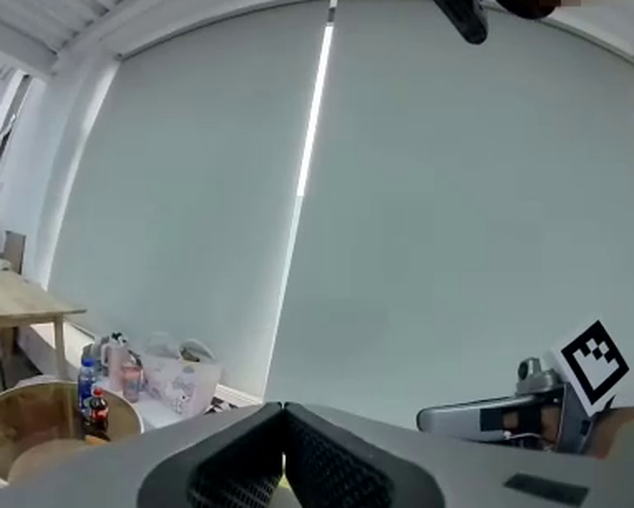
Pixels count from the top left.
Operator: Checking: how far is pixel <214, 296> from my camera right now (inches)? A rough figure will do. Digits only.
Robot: 39
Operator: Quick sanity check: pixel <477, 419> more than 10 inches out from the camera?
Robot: Nope
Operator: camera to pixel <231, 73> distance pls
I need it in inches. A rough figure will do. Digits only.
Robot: 44
